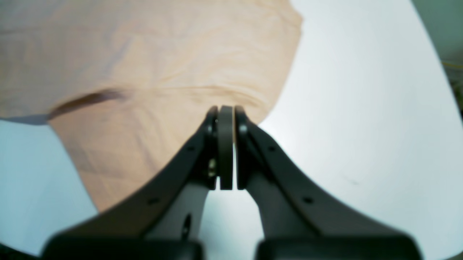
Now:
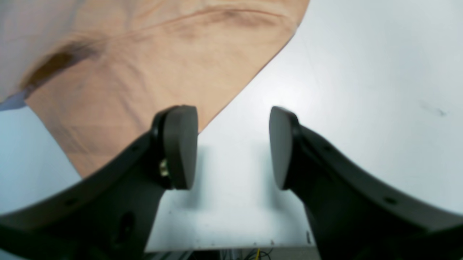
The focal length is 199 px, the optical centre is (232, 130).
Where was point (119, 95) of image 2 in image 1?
[135, 132]
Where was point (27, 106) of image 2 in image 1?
[48, 125]
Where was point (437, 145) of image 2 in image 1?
[348, 201]
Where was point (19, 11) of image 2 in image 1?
[60, 49]
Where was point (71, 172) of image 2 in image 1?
[78, 188]
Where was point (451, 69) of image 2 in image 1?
[359, 154]
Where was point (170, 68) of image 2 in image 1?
[179, 120]
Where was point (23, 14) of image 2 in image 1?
[63, 52]
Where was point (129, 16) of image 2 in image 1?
[155, 77]
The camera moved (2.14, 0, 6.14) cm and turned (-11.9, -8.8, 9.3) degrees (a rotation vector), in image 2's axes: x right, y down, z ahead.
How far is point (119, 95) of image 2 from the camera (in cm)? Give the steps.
Same point in image 1: (135, 132)
Lens distortion: small
With the camera's turn undone = (135, 132) rotated by (11.9, 8.8, -9.3) degrees = (168, 104)
Shift in x = 168 - 119 = 49 px
Pixels from centre = 168 - 232 = -64 px
Depth = (focal length × move right - pixels from centre × move ahead) / shift = (199 × 2.14 - (-64) × 6.14) / 49 = (425.86 - (-392.96)) / 49 = 818.82 / 49 = 16.7 cm
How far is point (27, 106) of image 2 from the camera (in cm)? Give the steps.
Same point in image 1: (48, 125)
Lens distortion: small
With the camera's turn undone = (48, 125) rotated by (11.9, 8.8, -9.3) degrees = (95, 111)
Shift in x = 95 - 27 = 68 px
Pixels from centre = 95 - 232 = -137 px
Depth = (focal length × move right - pixels from centre × move ahead) / shift = (199 × 2.14 - (-137) × 6.14) / 68 = (425.86 - (-841.18)) / 68 = 1267.04 / 68 = 18.6 cm
